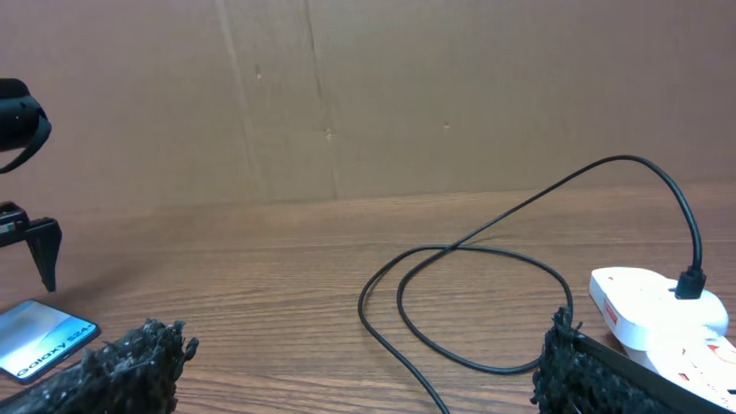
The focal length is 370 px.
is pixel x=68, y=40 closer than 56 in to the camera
Yes.
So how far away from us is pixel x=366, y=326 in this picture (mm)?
366 mm.
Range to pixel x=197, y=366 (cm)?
35.0 cm.
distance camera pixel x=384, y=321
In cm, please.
37.3 cm.
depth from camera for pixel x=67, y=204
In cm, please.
78.3 cm.
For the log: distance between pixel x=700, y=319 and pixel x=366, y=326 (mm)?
261 mm.
